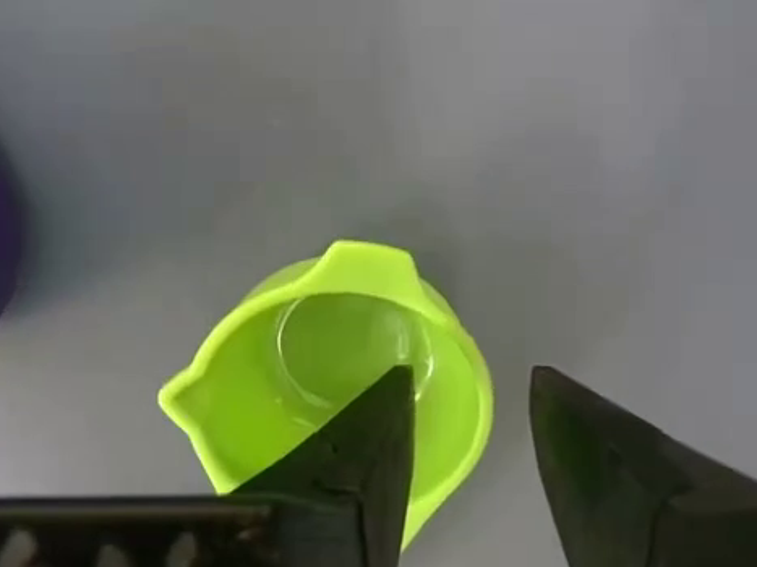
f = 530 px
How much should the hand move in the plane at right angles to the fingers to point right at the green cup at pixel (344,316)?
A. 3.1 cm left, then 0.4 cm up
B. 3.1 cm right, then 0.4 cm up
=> A.
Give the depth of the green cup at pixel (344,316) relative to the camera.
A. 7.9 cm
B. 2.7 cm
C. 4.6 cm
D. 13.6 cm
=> D.
